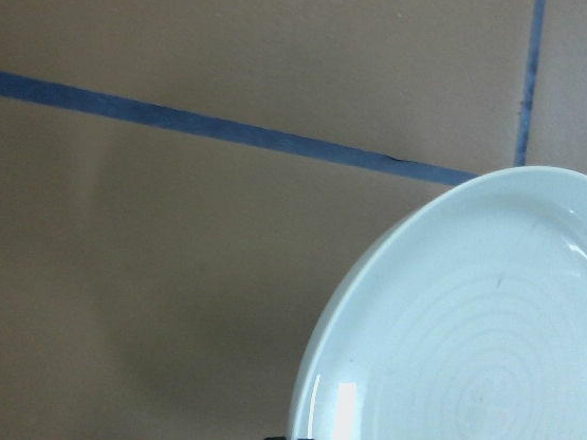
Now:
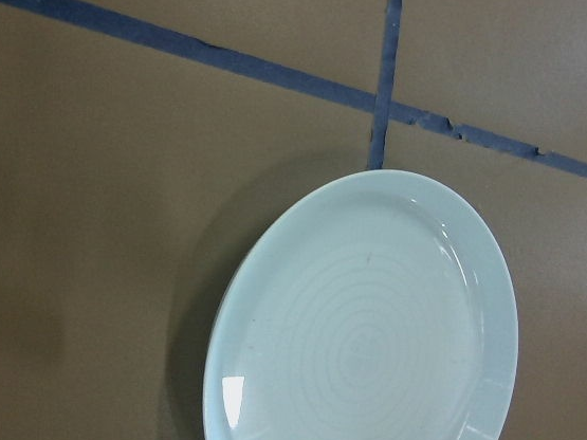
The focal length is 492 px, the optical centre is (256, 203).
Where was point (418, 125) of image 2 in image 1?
out of view
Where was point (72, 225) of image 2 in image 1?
hidden
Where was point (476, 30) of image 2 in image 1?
out of view
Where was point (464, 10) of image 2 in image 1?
out of view
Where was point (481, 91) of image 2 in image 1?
out of view
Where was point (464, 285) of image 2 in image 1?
out of view
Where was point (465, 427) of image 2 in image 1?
out of view
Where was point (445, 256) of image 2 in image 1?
out of view
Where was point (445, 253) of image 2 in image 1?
out of view
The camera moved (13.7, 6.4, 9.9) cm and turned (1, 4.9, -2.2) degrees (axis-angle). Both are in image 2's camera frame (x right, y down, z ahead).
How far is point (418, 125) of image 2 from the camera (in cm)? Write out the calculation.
In image 1: out of view, so can't triangulate
Estimated depth ≈ 26.7 cm
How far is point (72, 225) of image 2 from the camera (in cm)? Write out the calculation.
In image 1: hidden, so can't triangulate
Estimated depth ≈ 18.8 cm
